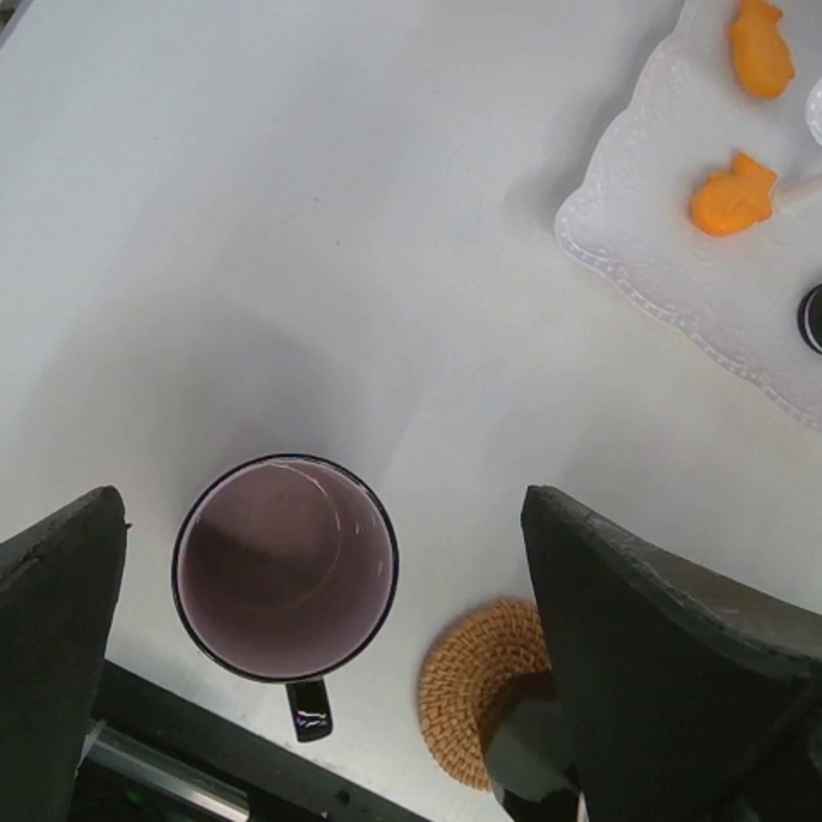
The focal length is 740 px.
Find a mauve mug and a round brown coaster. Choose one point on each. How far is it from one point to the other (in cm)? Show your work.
Mauve mug: at (285, 555), depth ≈ 36.9 cm
Round brown coaster: at (487, 651), depth ≈ 39.0 cm
Offset across the image ≈ 12.0 cm
Depth offset = 39.0 - 36.9 = 2.1 cm
Distance = sqrt(offset across the image^2 + depth offset^2) = sqrt(12.0^2 + 2.1^2) = 12.2 cm
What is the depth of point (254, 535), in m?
0.369
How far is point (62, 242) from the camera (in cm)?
36.7
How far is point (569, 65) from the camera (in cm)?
41.4
